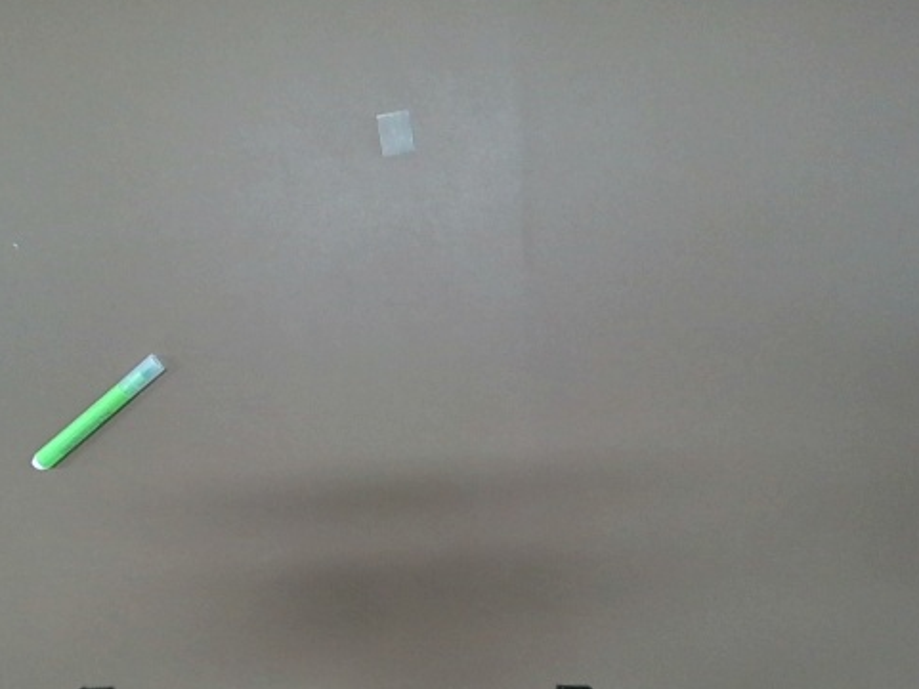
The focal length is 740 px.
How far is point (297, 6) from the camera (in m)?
0.531
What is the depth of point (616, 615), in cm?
59.2
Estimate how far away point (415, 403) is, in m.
0.572
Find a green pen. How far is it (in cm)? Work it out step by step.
Position in the image: (107, 405)
Edge pixels: (36, 467), (159, 361)
Span in the image = sqrt((159 - 36)^2 + (467 - 361)^2) = 162 px
Real span: about 13.1 cm
Distance from the camera = focal length * real span / span in the image = 740 * 13.1 / 162 = 59.8 cm
